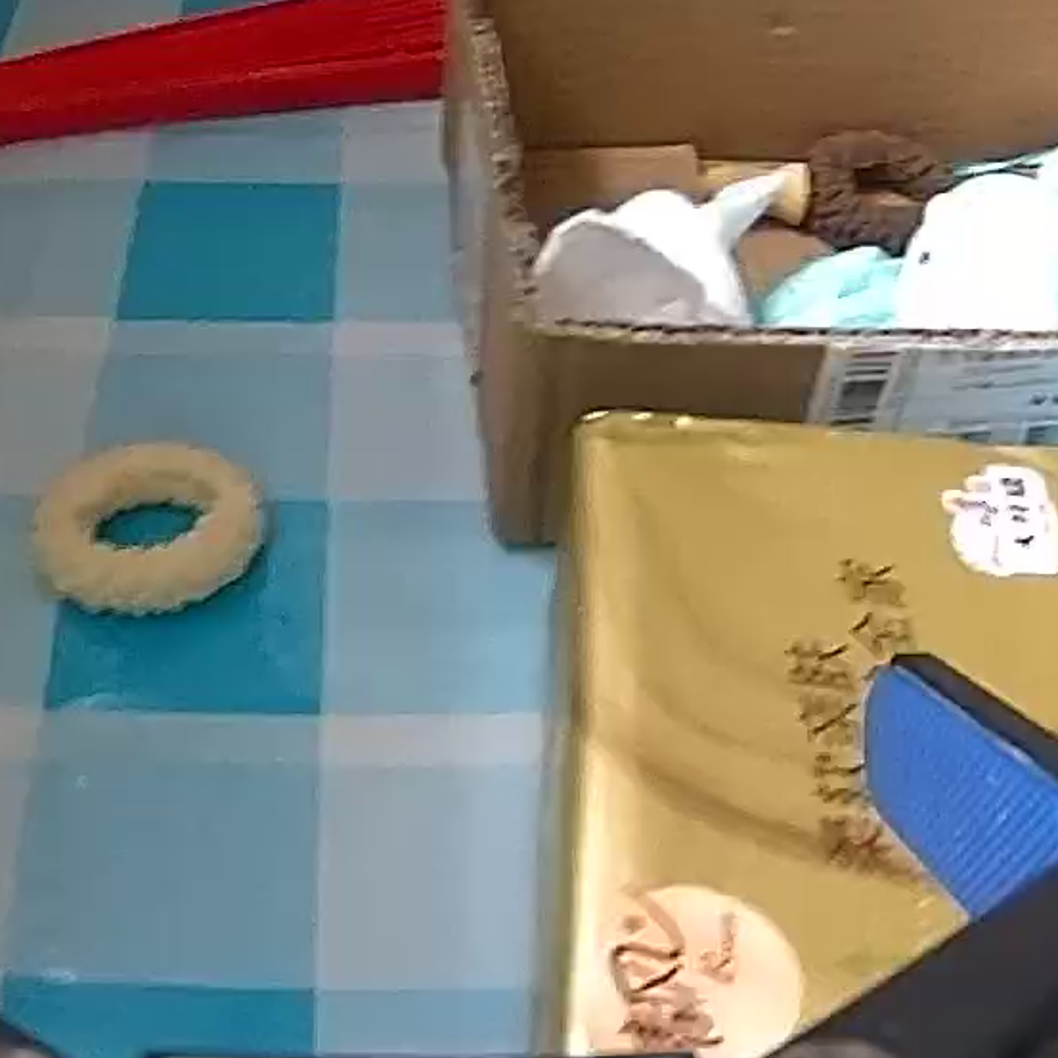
For the cream fluffy scrunchie, the width is 48 millimetres.
In camera coordinates, the cardboard box at (576, 41) has a depth of 362 millimetres.
